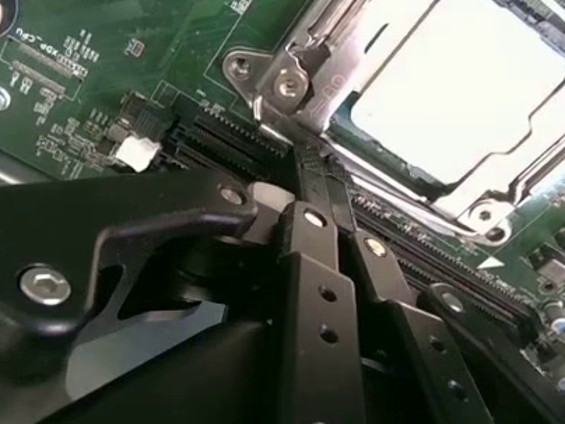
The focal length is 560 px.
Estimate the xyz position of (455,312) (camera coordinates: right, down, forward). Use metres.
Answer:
(0.035, 0.021, 0.114)

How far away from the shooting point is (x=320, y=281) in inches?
3.73

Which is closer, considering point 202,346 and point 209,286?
point 202,346

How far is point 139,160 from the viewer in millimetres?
143

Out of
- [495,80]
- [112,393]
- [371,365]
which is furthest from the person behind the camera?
[495,80]

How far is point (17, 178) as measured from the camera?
162 mm

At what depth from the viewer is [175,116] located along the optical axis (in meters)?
0.141

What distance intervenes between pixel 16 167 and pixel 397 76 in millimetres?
113

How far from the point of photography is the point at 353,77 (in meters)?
0.139

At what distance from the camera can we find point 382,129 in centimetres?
14.6

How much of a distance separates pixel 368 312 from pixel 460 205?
7.0 centimetres

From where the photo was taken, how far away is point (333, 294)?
0.094 metres

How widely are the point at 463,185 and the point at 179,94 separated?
83mm

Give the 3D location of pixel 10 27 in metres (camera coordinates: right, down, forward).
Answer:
(-0.070, -0.048, 0.141)

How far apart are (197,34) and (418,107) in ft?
0.195

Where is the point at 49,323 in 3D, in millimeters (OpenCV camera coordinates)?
(-28, 13, 65)

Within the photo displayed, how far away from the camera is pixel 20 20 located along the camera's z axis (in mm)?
140

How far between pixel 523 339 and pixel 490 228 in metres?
0.047

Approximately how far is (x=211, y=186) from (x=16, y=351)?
53mm

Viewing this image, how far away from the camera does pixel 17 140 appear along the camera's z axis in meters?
0.160

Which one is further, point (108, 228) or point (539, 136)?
point (539, 136)

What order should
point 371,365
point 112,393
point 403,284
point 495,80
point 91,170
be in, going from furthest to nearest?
point 91,170
point 495,80
point 403,284
point 371,365
point 112,393

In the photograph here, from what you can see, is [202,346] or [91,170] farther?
[91,170]
